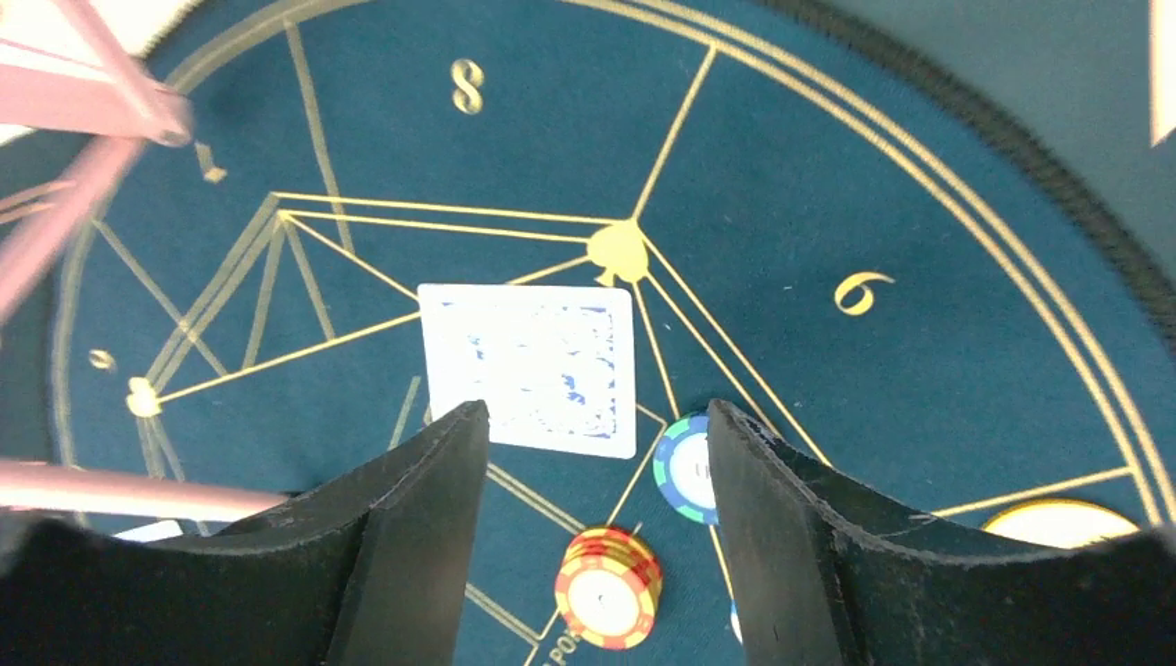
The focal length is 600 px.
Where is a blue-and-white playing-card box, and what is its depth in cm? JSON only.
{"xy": [529, 346], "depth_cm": 22.8}
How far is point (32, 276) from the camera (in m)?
0.195
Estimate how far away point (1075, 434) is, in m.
0.169
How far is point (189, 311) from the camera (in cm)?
29.6
